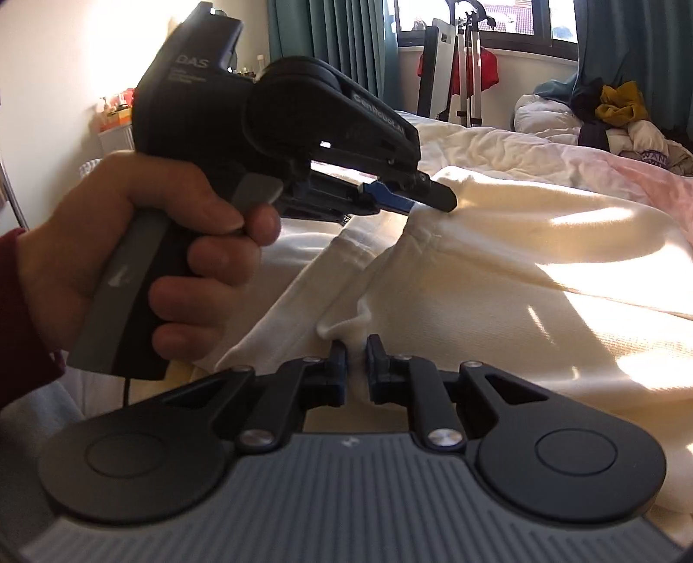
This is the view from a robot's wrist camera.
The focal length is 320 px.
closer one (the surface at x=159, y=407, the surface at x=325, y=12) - The surface at x=159, y=407
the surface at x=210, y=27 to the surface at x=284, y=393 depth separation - 3.7 cm
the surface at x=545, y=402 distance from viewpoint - 6.3 cm
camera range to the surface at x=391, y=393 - 9.3 cm
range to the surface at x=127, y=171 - 10.3 cm
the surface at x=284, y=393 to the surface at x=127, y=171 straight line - 10.6 cm
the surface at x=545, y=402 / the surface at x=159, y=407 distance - 9.2 cm
